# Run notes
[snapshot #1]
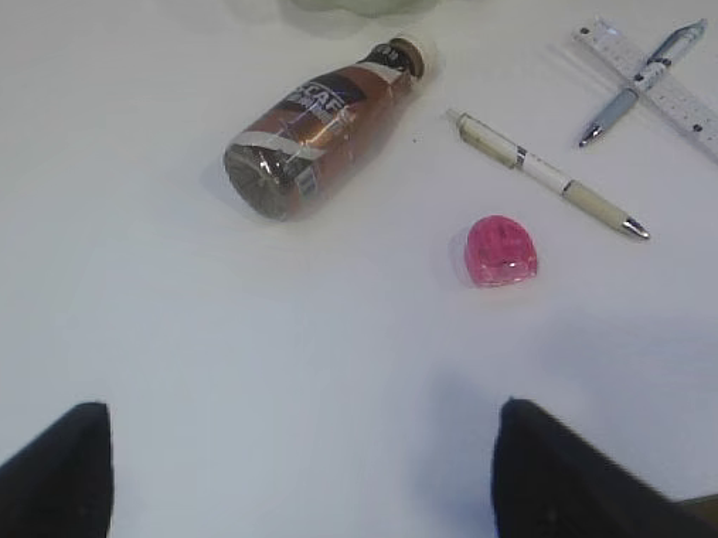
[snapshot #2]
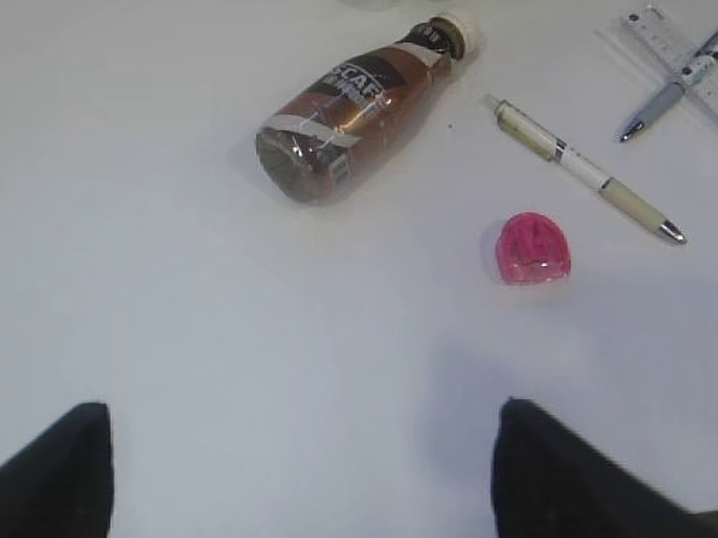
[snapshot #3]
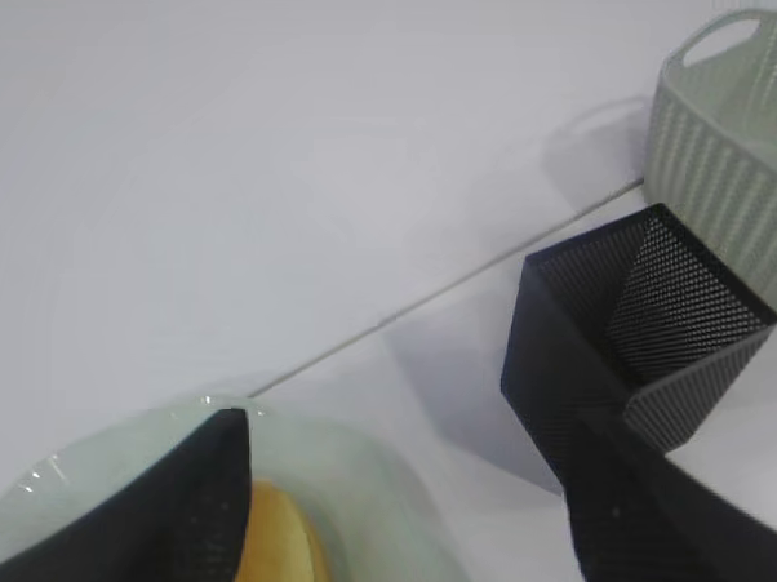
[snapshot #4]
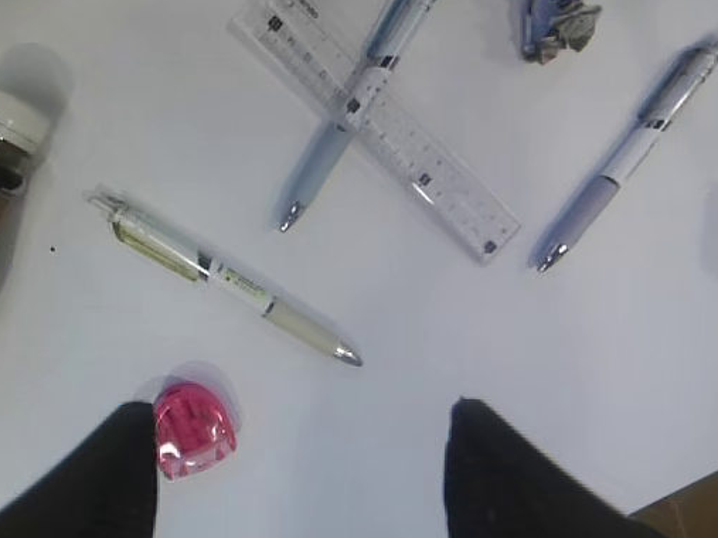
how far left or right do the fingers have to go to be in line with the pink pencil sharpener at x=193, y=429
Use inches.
left by 1.9
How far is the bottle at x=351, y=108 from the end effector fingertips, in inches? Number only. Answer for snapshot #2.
12.2
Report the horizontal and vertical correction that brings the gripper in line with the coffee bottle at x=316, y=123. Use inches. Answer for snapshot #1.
right by 0.5 and up by 0.1
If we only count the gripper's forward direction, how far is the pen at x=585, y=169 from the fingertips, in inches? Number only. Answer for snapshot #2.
12.6
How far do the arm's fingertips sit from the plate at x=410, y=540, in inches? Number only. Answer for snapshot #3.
6.4
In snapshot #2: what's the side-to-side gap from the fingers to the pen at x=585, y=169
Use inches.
right by 6.9
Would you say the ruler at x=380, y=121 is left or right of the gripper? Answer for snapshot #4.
right
